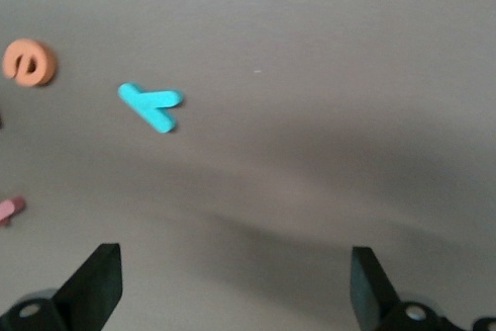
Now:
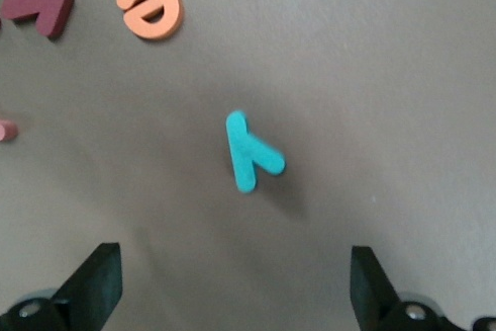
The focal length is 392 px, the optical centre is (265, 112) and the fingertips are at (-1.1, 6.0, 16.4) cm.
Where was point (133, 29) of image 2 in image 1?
[29, 83]
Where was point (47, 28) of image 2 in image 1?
out of view
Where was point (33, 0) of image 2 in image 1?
out of view
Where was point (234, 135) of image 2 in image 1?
[132, 100]
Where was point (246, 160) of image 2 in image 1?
[150, 110]
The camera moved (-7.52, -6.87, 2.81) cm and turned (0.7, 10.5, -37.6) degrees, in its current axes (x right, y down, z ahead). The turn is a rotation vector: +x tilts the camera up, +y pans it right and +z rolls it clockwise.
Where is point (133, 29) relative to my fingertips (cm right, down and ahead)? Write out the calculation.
In image 1: (29, 83)
Lens distortion: small
Corrected for the turn = (29, 83) rotated by (-0.7, -10.5, 37.6) degrees = (2, -96)
Disparity in x = 2 − 133 = -131 px
Pixels from centre = 2 − 265 = -263 px
Depth = (focal length × move right − pixels from centre × move ahead) / disparity = (392 × (-7.52) − (-263) × 2.81) / (-131) = (-2947.84 − (-739.03)) / (-131) = -2208.81 / (-131) = 16.9 cm
Right of the camera = (x − centre x) × depth / focal length = (133 − 265) × 16.9 / 392 = -5.7 cm
Down from the camera = (y − centre y) × depth / focal length = (29 − 112) × 16.9 / 392 = -3.6 cm
Offset = (right, down, depth) − fingertips = (-5.7, -3.6, 16.9) − (-1.1, 6.0, 16.4) = (-4.6, -9.6, 0.5) cm
Between the fingers? no
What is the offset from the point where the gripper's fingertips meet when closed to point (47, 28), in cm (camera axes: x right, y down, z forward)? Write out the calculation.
In image 1: out of view, so can't triangulate
Estimated depth ≈ 16.5 cm
Right of the camera = (x − centre x) × depth / focal length = (47 − 265) × 16.5 / 392 = -9.2 cm
Down from the camera = (y − centre y) × depth / focal length = (28 − 112) × 16.5 / 392 = -3.5 cm
Offset = (right, down, depth) − fingertips = (-9.2, -3.5, 16.5) − (-1.1, 6.0, 16.4) = (-8.1, -9.5, 0.1) cm
Between the fingers? no
